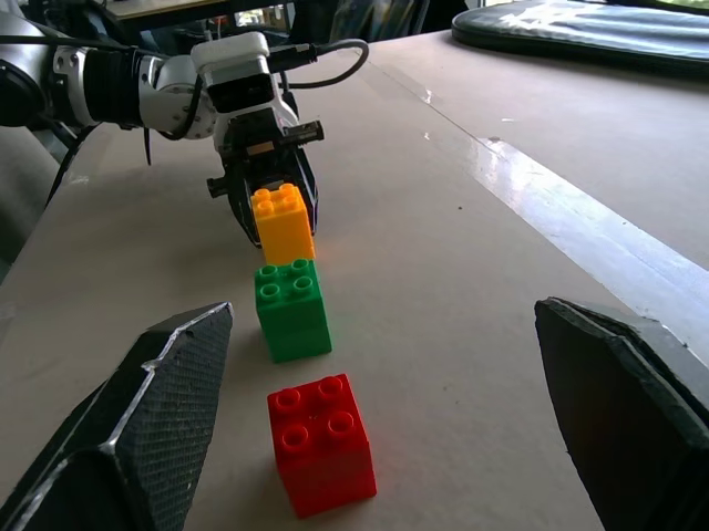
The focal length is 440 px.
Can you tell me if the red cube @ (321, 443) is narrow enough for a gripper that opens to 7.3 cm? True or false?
True.
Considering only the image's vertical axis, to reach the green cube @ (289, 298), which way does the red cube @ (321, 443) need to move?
up
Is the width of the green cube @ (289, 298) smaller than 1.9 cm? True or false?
False.
